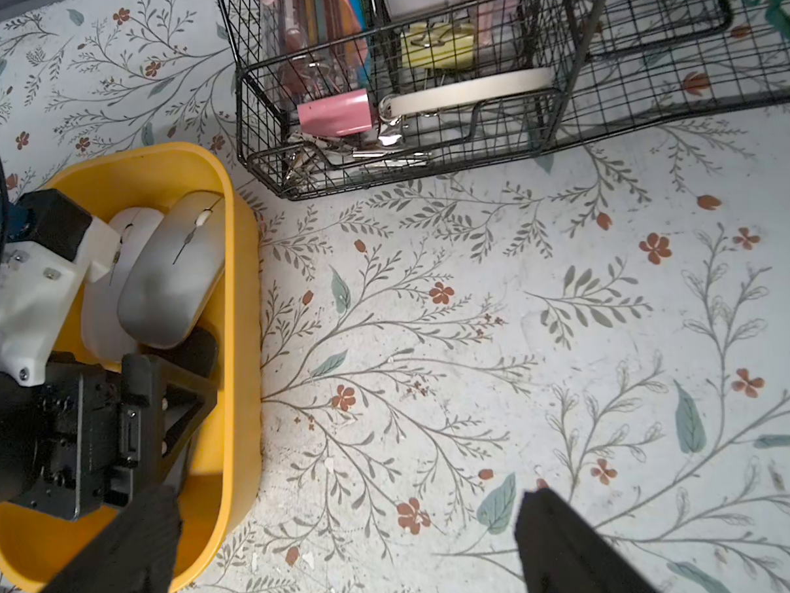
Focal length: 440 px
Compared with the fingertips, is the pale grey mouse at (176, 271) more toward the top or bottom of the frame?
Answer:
The pale grey mouse at (176, 271) is closer to the top edge than the fingertips.
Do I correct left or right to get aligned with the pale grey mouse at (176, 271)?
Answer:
I'd say left.
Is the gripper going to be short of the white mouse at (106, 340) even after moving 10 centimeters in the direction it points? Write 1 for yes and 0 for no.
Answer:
1
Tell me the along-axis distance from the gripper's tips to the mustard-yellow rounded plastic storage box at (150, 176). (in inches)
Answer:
Estimated 9.4 inches.
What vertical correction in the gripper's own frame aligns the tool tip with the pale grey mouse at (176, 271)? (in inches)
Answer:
Move 2.2 inches down.
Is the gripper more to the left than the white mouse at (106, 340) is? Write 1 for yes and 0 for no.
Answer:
0
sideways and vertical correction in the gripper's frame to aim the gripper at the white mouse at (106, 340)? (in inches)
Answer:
Go 7.1 inches left and 4.1 inches down.
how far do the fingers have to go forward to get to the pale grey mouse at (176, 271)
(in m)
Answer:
About 0.204 meters.
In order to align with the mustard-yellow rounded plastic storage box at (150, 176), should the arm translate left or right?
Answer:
Left.
